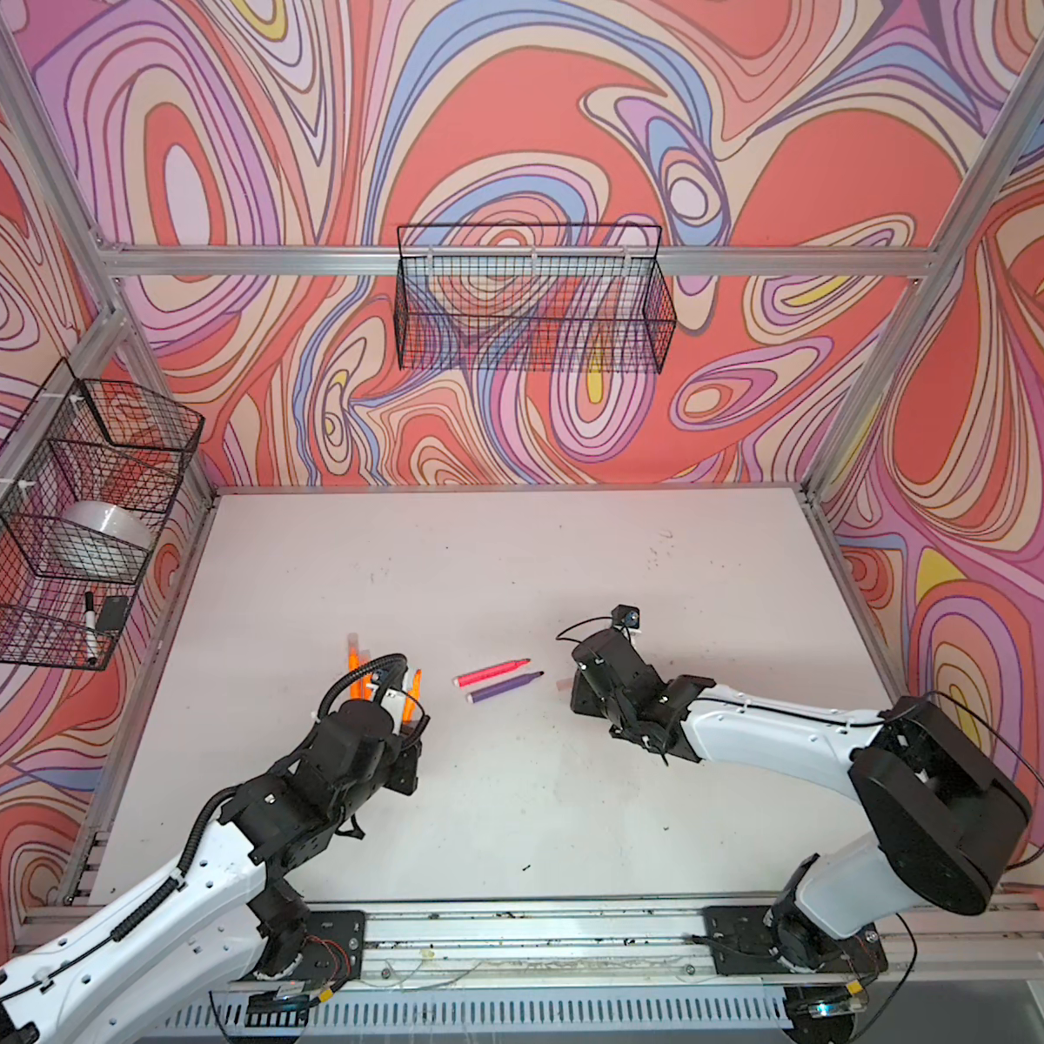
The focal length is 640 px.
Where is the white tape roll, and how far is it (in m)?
(109, 525), 0.747 m
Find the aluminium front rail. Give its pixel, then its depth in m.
(585, 941), 0.759 m
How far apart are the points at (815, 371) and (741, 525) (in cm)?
29.4
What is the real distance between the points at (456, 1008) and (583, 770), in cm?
32.0
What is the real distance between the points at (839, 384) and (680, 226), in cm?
43.1
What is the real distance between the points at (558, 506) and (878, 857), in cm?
85.5
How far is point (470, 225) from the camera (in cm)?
91.6
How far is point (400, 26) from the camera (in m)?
0.751
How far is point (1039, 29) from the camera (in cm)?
74.5
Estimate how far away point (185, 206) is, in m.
0.877
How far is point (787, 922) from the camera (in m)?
0.661
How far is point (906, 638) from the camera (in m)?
1.028
